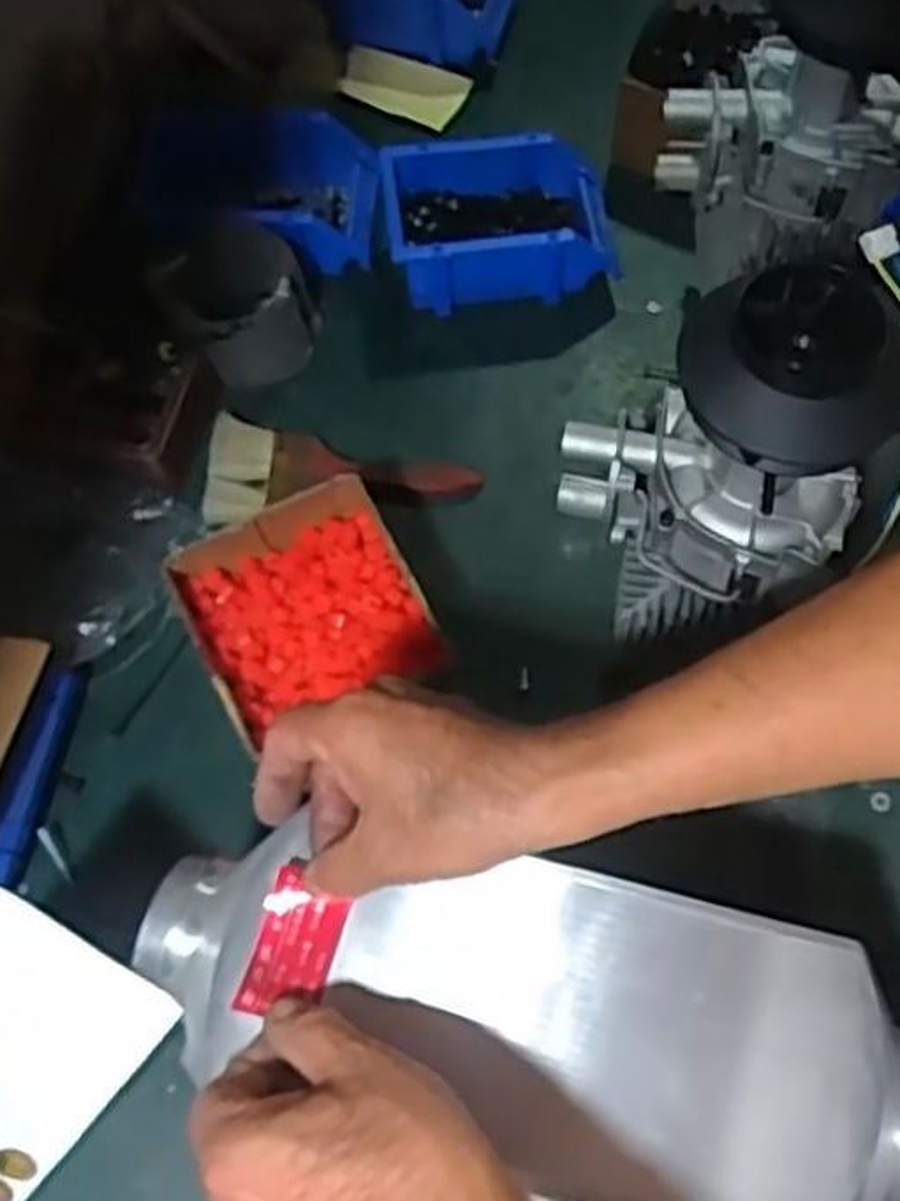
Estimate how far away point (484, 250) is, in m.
0.84
